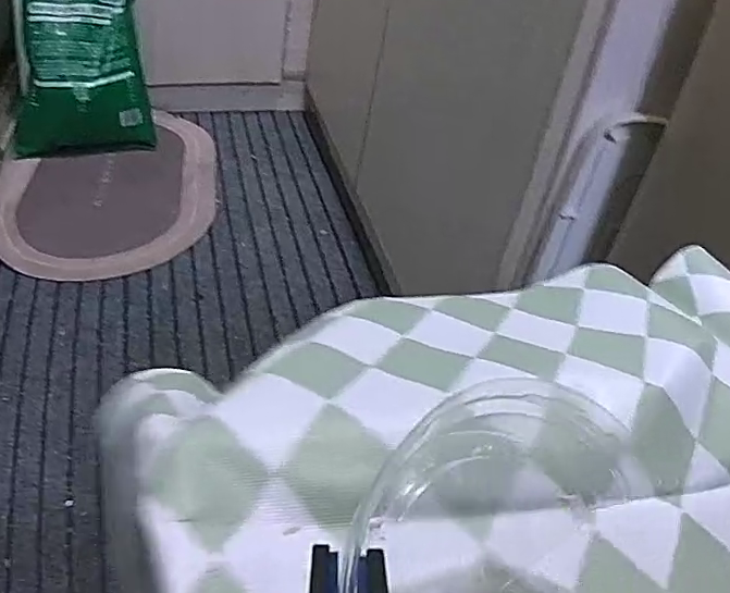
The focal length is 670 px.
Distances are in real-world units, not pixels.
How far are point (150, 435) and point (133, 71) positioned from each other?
108.3 centimetres

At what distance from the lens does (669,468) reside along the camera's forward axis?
7.82 inches

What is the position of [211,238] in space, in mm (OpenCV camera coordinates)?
(-231, -91, 995)

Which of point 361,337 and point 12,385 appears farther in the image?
point 12,385

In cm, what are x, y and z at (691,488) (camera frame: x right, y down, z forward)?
(11.0, 6.0, 19.8)

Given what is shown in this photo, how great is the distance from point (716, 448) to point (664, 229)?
315mm

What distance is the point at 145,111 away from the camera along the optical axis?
114.9 centimetres

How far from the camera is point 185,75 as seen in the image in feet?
4.159

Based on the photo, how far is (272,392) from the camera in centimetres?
19.3

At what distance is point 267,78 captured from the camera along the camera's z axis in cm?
132.6

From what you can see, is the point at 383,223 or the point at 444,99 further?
the point at 383,223

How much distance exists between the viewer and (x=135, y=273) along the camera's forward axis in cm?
90.6

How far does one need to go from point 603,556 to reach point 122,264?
0.859 metres

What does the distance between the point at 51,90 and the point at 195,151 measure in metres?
0.292

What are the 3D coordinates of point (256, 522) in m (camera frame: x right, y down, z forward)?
(-0.027, 0.056, 0.157)

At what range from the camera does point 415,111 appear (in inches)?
31.17

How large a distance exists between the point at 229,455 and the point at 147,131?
3.657 ft

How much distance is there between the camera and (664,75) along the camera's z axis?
1.572 ft

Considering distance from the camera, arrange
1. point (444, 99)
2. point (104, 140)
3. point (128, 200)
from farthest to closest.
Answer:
point (104, 140)
point (128, 200)
point (444, 99)

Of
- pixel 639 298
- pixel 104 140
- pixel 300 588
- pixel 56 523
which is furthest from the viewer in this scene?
pixel 104 140

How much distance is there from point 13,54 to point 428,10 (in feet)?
3.307

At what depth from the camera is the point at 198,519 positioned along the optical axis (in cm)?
15.2

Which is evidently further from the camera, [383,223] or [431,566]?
[383,223]
